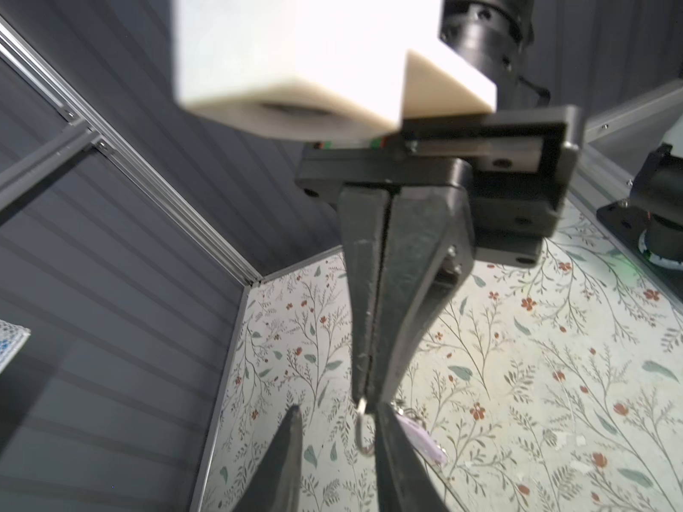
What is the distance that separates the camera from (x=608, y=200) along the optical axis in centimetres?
46.1

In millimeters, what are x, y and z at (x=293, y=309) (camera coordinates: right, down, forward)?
(-109, 112, 644)

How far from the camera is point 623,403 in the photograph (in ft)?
1.039

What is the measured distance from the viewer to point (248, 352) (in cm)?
62.6

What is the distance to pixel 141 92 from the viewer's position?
0.510m

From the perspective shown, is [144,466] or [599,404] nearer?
[599,404]

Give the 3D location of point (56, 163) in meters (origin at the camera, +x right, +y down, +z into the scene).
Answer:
(-0.455, -0.138, 0.449)

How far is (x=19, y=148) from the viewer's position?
0.429 metres

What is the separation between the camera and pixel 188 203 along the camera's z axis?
668 mm

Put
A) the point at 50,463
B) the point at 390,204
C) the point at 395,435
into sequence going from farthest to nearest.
the point at 50,463 → the point at 390,204 → the point at 395,435

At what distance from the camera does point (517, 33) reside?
13.3 cm

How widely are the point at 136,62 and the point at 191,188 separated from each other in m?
0.232

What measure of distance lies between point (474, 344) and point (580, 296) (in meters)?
0.152

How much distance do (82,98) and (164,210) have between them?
0.227 metres

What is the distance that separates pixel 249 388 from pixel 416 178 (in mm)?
572

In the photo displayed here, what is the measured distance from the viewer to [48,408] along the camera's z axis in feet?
1.209

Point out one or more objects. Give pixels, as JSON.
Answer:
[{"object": "lilac tag", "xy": [418, 436]}]

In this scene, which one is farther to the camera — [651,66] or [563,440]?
[651,66]
